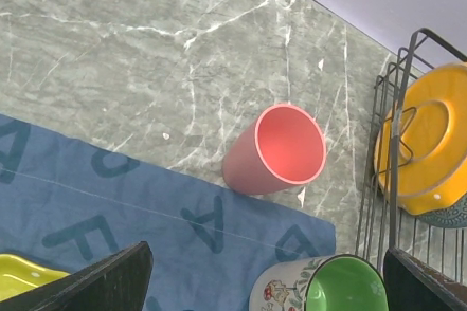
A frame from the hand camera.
<question>If a vertical line through the gripper splits the frame and I delete the piece holding the green-lined mug, is it the left or right piece that gets deleted?</question>
<answer>right</answer>
<question>If y increases upward from the bottom of the image, is the y of the green-lined mug minus the y of the pink cup negative or positive?</question>
<answer>negative</answer>
<question>To push the green-lined mug off the nearer of the photo's left and right edges, which side of it do I poke, right or left?</question>
<answer>left</answer>
<question>Suppose the photo is turned upside down. Does the green-lined mug end up nearer the bottom than the pink cup?</question>
<answer>no</answer>
